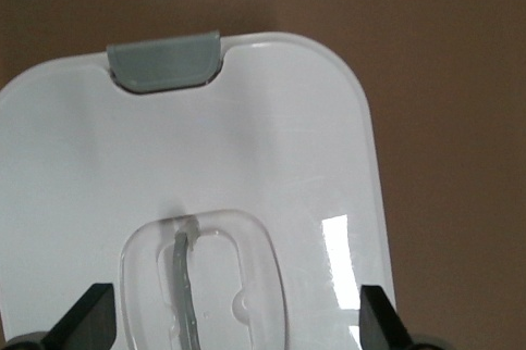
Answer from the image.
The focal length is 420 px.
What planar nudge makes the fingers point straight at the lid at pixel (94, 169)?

The gripper is lined up with the lid at pixel (94, 169) once it moves 0.087 metres to the left and 0.044 metres up.

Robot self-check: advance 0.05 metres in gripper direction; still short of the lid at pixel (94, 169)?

yes

